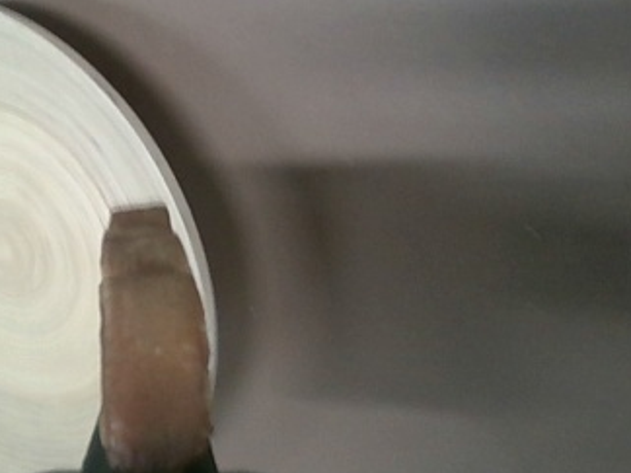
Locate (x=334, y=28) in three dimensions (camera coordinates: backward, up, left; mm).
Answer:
(-321, 90, -8)

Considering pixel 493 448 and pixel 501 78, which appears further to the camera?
pixel 493 448

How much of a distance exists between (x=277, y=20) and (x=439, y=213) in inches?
4.32

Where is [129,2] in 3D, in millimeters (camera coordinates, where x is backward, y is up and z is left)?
(-350, 113, 90)

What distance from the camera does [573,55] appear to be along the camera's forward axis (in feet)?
0.96

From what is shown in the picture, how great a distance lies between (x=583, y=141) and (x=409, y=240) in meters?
0.08

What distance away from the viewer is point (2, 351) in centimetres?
44.5

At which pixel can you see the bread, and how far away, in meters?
(154, 353), 0.146 meters

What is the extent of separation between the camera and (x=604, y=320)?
0.33 metres

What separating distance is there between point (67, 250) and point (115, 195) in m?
0.06

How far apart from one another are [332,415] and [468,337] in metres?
0.09

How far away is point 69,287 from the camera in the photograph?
0.41 m

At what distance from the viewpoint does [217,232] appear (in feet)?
1.24

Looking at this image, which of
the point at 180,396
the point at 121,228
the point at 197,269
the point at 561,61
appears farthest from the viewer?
the point at 197,269

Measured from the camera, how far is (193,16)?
0.34 metres

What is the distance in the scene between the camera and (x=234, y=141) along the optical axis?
0.36 m

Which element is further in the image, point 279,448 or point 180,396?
point 279,448

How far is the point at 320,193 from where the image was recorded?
0.35m
